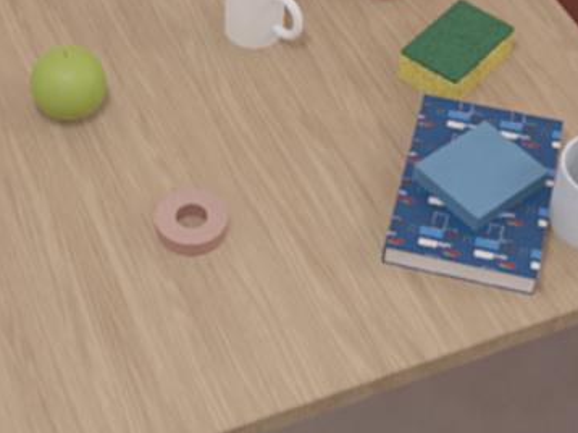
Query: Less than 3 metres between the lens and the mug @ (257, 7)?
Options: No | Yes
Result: Yes
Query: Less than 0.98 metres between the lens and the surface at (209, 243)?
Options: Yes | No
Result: No
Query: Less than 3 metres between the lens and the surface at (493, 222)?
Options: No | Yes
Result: Yes
